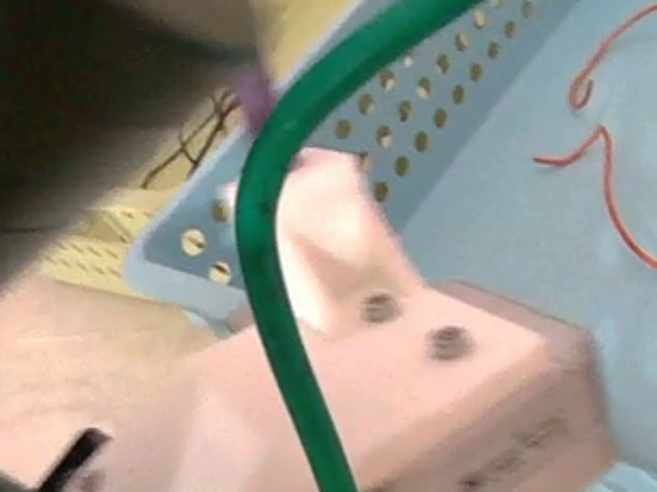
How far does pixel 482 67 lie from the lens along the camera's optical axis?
0.37 metres

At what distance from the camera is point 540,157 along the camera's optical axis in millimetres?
335

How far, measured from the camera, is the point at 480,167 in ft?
1.14

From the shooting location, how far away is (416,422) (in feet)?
0.36

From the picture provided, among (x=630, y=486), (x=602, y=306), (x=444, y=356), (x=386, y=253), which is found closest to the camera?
(x=444, y=356)

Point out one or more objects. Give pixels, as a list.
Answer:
- green cable (281, 332)

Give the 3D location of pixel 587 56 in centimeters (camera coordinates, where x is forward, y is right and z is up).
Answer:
(36.9, 11.3, 8.2)

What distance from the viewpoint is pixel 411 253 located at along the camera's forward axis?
13.02 inches

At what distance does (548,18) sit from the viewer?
1.285ft

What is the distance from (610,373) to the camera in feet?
0.81

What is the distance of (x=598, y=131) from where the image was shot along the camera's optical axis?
1.081 ft

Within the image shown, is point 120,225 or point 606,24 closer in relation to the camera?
point 120,225

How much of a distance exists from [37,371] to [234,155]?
0.18 metres

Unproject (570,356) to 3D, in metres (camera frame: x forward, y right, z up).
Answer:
(0.116, 0.034, -0.016)

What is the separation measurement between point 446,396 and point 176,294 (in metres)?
0.14

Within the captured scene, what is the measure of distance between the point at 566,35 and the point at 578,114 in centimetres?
6.2

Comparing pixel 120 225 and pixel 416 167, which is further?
pixel 416 167

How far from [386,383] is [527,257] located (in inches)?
7.54
